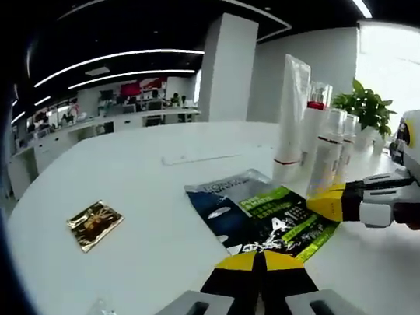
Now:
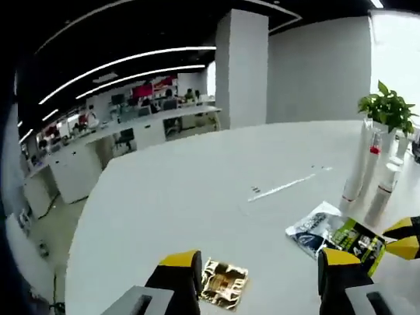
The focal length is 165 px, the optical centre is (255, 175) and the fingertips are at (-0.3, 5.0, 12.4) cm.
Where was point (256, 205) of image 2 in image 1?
[175, 167]
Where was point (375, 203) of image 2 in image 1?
[316, 163]
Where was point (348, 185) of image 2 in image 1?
[278, 141]
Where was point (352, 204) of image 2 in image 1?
[292, 171]
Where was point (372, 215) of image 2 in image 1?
[315, 183]
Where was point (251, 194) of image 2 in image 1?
[176, 159]
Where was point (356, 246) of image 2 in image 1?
[278, 217]
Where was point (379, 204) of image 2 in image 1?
[321, 162]
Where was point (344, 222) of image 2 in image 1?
[271, 189]
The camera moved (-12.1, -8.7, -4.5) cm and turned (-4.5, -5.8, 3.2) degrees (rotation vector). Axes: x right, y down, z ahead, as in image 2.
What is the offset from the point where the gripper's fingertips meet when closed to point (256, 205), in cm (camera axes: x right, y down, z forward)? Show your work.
In image 1: (175, 167)
Lens distortion: too large to triangulate
Estimated depth ≈ 32.3 cm
Right of the camera ≈ 0.1 cm
Down from the camera ≈ 6.0 cm
Offset = (right, down, depth) - fingertips = (0.1, 6.0, 32.3) - (-0.3, 5.0, 12.4) = (0.4, 1.0, 19.9) cm
Would closing now pinch that exact spot? no
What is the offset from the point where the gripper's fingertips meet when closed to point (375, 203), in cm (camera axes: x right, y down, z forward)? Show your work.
In image 1: (316, 163)
Lens distortion: too large to triangulate
Estimated depth ≈ 23.5 cm
Right of the camera ≈ 21.3 cm
Down from the camera ≈ 4.9 cm
Offset = (right, down, depth) - fingertips = (21.3, 4.9, 23.5) - (-0.3, 5.0, 12.4) = (21.6, -0.1, 11.1) cm
Would closing now pinch that exact spot? no
